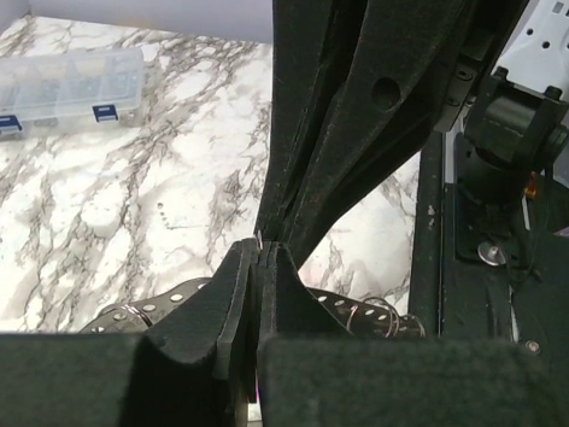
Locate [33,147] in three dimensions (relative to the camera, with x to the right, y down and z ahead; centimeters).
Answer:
(-31.5, -8.3, 58.5)

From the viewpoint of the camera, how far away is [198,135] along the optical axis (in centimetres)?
60.0

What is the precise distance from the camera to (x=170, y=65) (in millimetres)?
712

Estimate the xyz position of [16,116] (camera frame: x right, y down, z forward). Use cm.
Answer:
(-32.5, -11.8, 56.3)

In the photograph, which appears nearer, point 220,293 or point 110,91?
point 220,293

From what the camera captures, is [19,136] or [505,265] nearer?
[505,265]

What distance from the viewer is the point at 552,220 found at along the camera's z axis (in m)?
0.508

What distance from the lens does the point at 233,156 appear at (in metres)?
0.573

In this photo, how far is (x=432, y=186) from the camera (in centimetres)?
54.2

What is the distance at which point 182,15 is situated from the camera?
787mm

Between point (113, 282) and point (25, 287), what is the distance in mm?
84

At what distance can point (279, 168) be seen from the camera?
152 millimetres

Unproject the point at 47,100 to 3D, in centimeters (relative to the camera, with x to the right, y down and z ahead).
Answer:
(-30.7, -14.6, 60.3)

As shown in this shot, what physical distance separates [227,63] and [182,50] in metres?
0.086

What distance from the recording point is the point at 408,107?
0.516 feet

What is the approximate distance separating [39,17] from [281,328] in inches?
36.87

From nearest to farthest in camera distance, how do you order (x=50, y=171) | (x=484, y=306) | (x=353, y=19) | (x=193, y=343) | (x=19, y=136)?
(x=193, y=343) < (x=353, y=19) < (x=484, y=306) < (x=50, y=171) < (x=19, y=136)

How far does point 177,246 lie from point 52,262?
124 mm

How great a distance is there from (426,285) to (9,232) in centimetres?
43.0

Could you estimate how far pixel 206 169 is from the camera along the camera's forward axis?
0.558 metres

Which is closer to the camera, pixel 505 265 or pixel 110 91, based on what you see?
pixel 505 265

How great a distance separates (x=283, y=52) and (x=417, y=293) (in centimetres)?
36.2

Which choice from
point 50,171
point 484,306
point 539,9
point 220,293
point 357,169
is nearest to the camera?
point 220,293
